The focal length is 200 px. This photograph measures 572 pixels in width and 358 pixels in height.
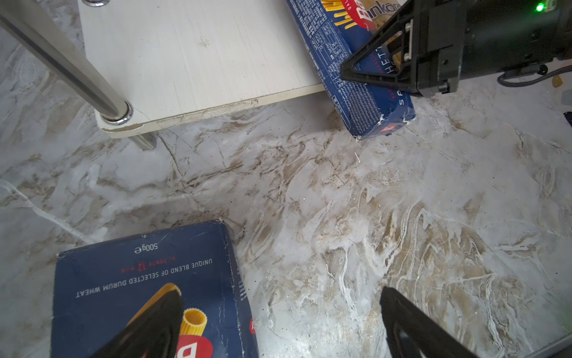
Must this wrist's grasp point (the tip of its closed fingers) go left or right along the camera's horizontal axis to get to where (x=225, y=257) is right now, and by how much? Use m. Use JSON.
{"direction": "left", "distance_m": 0.052}

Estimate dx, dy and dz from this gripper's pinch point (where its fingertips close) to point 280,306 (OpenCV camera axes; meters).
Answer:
(-0.002, 0.086, 0.147)

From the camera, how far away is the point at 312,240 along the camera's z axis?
26.9 centimetres

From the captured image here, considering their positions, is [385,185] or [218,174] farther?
[385,185]

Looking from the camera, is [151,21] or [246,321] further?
[151,21]

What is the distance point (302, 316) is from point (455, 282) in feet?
0.739

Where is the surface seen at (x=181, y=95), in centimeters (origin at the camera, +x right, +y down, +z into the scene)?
(-11.5, -9.6, 22.8)

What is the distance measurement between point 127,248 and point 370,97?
0.855ft

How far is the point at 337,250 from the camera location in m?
0.271

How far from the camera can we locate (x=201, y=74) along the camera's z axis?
0.240m

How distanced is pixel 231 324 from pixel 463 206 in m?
0.373

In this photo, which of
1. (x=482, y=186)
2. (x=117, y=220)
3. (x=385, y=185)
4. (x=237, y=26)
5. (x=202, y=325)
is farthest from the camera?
(x=482, y=186)

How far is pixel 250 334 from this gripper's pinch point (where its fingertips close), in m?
0.115

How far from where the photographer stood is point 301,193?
0.285 metres

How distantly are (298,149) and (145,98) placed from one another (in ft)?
0.649

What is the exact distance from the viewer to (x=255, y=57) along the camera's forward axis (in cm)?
25.9

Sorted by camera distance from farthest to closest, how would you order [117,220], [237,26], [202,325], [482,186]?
[482,186]
[237,26]
[117,220]
[202,325]

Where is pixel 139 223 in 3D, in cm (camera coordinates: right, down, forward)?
(-17.5, 4.3, 24.5)

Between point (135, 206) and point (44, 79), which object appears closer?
point (135, 206)

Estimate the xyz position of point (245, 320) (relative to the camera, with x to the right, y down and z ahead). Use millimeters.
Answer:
(-33, 113, 181)

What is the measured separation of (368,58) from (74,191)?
36.5 cm

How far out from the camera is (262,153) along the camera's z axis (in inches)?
11.57

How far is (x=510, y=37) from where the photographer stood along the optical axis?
13.9 centimetres

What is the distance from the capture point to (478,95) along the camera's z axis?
39.7 centimetres

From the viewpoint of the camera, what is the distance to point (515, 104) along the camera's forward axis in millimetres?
406

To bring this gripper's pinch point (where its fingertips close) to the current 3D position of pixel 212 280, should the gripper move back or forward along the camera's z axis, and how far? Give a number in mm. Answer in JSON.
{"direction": "forward", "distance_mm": 81}

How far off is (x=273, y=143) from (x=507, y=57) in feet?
0.778
